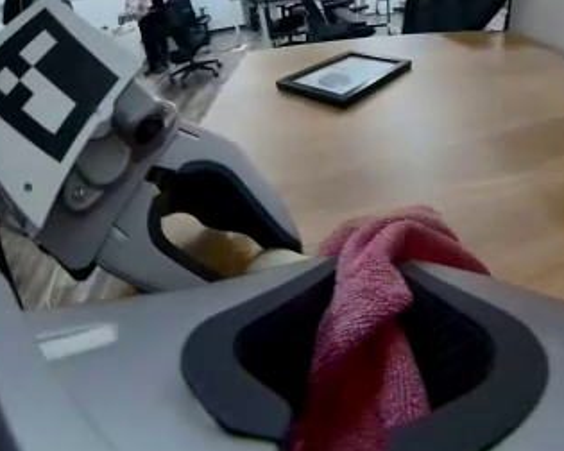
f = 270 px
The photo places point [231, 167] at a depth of nineteen centimetres.
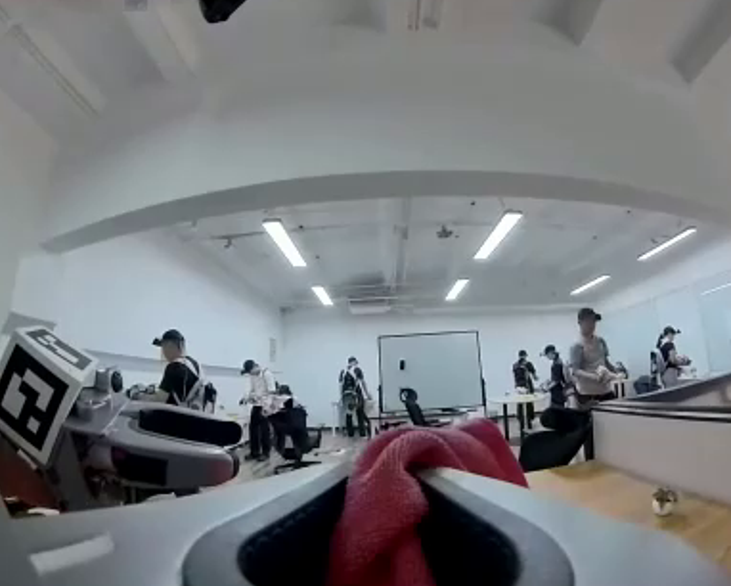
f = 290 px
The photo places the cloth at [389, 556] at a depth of six centimetres.
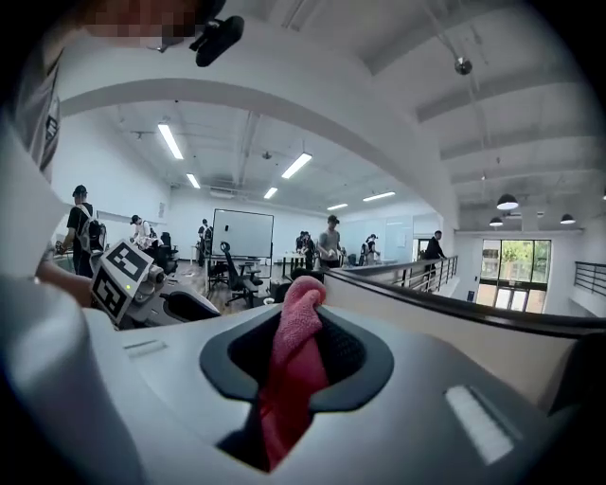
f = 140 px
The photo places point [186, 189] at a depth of four hundred forty-seven centimetres.
